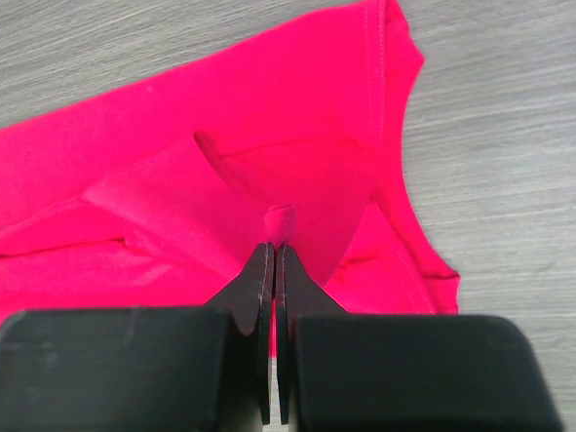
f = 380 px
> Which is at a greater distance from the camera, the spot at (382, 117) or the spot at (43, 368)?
the spot at (382, 117)
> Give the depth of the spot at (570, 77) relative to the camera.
approx. 8.6 inches
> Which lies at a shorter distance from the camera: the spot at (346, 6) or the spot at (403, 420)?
the spot at (403, 420)
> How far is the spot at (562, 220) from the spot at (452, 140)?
approx. 3.2 inches
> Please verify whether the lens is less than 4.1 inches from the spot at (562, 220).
no
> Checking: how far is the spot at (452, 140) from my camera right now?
approx. 9.5 inches
